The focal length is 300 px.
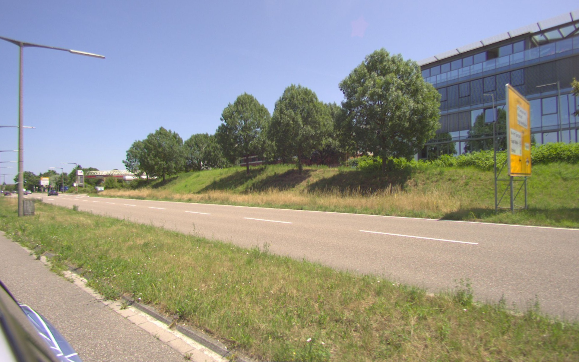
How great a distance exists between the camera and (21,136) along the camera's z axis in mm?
15117

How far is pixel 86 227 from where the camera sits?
10.3m

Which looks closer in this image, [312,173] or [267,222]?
[267,222]

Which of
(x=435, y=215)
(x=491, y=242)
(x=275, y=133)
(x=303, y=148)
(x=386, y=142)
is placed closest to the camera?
(x=491, y=242)

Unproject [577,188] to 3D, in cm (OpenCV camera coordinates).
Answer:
(1569, 43, 1614)

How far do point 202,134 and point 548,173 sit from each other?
64985mm

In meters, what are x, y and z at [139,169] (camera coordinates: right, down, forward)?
(-28.03, -1.89, 57.98)

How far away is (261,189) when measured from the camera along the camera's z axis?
33042mm

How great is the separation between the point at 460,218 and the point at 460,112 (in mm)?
29465

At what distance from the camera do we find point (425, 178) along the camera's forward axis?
22687mm

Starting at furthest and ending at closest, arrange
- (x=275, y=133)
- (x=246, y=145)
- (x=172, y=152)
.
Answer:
(x=172, y=152) → (x=246, y=145) → (x=275, y=133)

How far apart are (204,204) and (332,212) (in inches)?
495

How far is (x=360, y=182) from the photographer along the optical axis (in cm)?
2554

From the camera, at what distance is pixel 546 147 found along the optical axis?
20.5 meters

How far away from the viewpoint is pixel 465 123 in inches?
1361

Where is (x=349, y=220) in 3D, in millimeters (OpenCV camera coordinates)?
(2481, 1504, 11532)

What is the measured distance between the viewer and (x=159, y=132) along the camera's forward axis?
59867 millimetres

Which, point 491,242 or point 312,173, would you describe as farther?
point 312,173

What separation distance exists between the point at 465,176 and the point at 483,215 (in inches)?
473

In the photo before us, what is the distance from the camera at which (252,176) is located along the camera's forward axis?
38855 mm

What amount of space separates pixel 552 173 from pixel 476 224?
13224 millimetres

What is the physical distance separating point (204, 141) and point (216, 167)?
33.1 ft

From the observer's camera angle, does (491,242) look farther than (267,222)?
No
